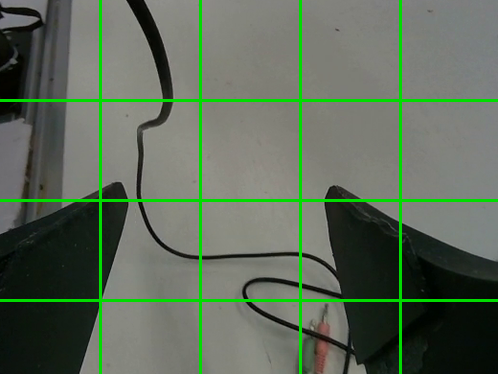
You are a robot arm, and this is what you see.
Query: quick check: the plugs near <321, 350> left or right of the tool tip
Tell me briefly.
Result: Confirmed: right.
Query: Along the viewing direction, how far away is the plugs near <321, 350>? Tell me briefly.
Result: Around 10.2 inches.
